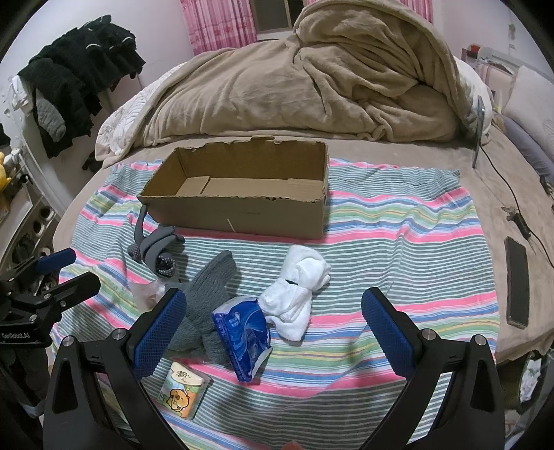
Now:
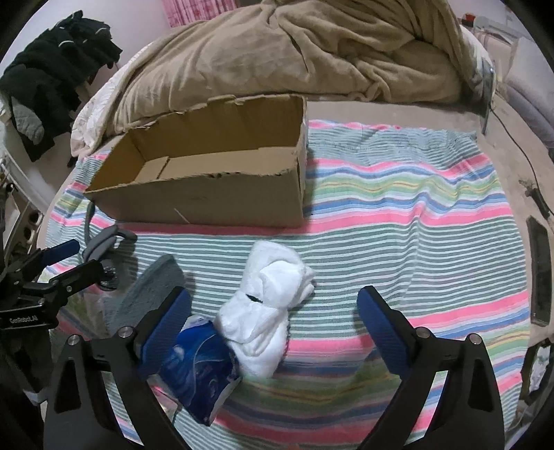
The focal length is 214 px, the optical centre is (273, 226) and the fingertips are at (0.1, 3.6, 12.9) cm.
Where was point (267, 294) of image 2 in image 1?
[301, 278]
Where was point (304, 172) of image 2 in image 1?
[325, 200]
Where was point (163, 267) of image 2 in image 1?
[224, 259]
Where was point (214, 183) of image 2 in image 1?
[266, 203]
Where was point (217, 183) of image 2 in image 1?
[270, 204]
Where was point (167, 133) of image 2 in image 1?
[211, 157]
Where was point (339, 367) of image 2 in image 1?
[347, 332]
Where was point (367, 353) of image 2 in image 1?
[366, 324]
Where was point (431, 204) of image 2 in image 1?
[415, 226]
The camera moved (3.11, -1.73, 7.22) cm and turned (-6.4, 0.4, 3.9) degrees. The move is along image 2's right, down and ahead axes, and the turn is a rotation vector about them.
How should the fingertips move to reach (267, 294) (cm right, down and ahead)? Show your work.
In image 1: (301, 278)
Lens distortion: small
Without the rotation = (301, 278) rotated by (6.4, -0.4, -3.9) degrees = (302, 251)
Disparity in y = 251 - 294 = -43 px
Pixels from centre = 251 - 226 = 25 px
Depth = (focal length * move down - pixels from centre * move ahead) / disparity = (214 * (-1.73) - 25 * 7.22) / (-43) = (-370.22 - 180.5) / (-43) = -550.72 / (-43) = 12.8 cm
Right of the camera = (x - centre x) * depth / focal length = (267 - 273) * 12.8 / 214 = -0.4 cm
Down from the camera = (y - centre y) * depth / focal length = (294 - 226) * 12.8 / 214 = 4.1 cm
Offset = (right, down, depth) - fingertips = (-0.4, 4.1, 12.8) - (0.1, 3.6, 12.9) = (-0.5, 0.5, -0.1) cm
Between the fingers? yes
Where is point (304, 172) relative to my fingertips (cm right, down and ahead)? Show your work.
In image 1: (325, 200)
Lens distortion: small
Without the rotation = (325, 200) rotated by (6.4, -0.4, -3.9) degrees = (322, 172)
Disparity in x = 322 - 304 = 18 px
Pixels from centre = 322 - 273 = 49 px
Depth = (focal length * move right - pixels from centre * move ahead) / disparity = (214 * 3.11 - 49 * 7.22) / 18 = (665.54 - 353.78) / 18 = 311.76 / 18 = 17.3 cm
Right of the camera ~ 2.6 cm
Down from the camera ~ -4.6 cm
Offset = (right, down, depth) - fingertips = (2.6, -4.6, 17.3) - (0.1, 3.6, 12.9) = (2.5, -8.2, 4.4) cm
Between the fingers? no
